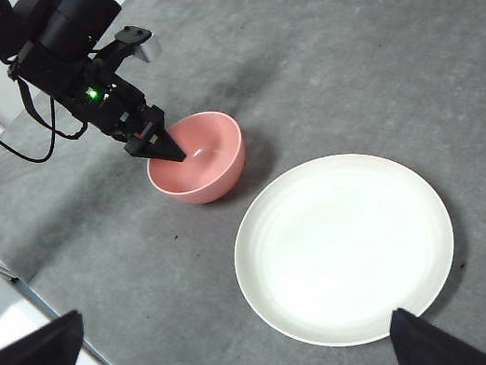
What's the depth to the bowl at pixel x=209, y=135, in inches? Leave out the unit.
20.8
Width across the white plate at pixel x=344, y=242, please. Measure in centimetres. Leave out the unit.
20.1
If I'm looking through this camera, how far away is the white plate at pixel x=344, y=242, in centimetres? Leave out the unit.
41.4
